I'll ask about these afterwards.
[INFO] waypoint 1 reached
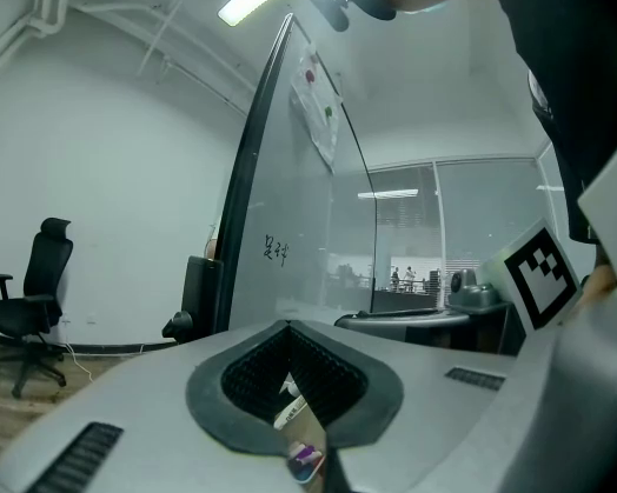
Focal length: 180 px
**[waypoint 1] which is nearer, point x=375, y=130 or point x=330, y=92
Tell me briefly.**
That would be point x=330, y=92.

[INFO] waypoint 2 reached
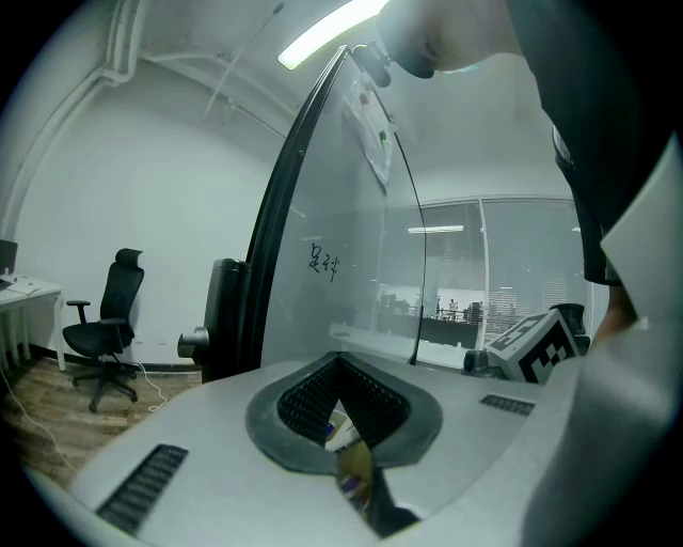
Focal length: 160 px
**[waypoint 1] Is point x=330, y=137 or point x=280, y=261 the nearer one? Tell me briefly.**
Point x=280, y=261.

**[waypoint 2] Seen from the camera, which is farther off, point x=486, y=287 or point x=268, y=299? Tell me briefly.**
I think point x=486, y=287.

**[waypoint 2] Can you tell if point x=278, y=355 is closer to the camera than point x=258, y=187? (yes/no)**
Yes

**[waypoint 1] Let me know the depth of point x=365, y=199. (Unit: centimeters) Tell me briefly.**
I'd estimate 82.9cm.

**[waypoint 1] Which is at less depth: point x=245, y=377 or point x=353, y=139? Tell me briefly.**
That's point x=245, y=377.

